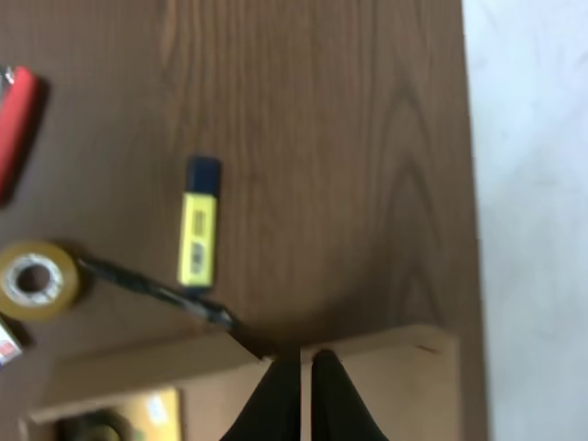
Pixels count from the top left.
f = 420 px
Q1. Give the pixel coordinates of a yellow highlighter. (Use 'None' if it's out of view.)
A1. 196,237

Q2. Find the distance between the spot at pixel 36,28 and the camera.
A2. Approximately 31.3 centimeters.

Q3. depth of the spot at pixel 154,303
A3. Roughly 34.6 centimeters.

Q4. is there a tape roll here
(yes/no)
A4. Yes

